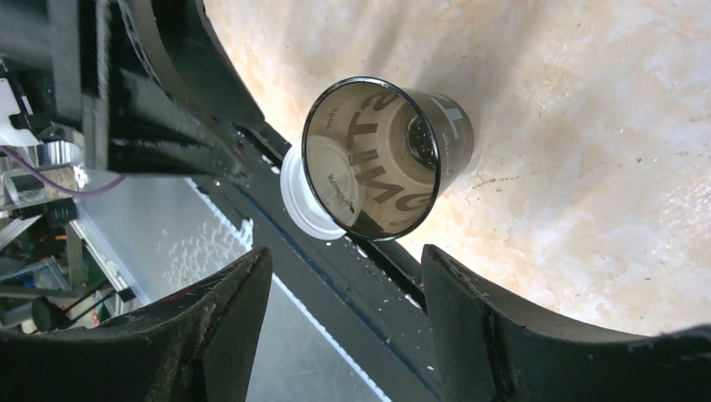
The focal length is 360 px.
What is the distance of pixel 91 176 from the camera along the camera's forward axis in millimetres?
680

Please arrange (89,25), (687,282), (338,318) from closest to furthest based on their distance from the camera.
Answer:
(89,25) < (687,282) < (338,318)

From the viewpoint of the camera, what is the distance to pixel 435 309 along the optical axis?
0.12 metres

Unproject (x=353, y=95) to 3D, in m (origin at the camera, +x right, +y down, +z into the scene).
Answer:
(-0.001, -0.061, 0.204)

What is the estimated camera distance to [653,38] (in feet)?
0.59

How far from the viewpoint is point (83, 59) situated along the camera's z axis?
15.4 cm

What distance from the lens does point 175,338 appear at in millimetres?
68

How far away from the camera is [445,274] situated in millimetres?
114

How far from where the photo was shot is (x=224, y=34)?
368mm

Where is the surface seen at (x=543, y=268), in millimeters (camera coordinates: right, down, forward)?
(128, 44, 246)

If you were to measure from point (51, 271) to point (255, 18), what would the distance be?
3.64m

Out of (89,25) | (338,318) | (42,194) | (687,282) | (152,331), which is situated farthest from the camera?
(42,194)

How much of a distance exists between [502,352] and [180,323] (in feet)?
0.21

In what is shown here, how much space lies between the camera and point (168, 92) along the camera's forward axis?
164 millimetres

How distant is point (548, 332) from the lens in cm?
6.5

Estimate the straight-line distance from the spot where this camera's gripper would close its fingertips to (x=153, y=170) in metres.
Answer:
0.13

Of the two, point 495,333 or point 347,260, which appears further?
point 347,260

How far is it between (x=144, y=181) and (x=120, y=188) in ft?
0.34

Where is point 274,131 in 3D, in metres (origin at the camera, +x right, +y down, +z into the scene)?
(-0.082, -0.073, 0.364)

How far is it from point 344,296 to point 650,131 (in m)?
0.28

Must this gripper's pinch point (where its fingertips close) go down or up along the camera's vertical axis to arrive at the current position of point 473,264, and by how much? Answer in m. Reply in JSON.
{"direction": "down", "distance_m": 0.026}

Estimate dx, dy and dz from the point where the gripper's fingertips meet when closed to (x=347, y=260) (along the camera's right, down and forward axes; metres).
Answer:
(-0.004, 0.034, 0.203)

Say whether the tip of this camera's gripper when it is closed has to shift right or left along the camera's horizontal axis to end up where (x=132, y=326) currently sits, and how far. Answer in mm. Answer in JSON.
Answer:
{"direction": "left", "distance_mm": 39}

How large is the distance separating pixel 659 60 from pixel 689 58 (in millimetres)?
11

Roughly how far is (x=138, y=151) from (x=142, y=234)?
49.9 cm

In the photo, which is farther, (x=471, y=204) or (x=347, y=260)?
(x=347, y=260)

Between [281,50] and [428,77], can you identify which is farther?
[281,50]
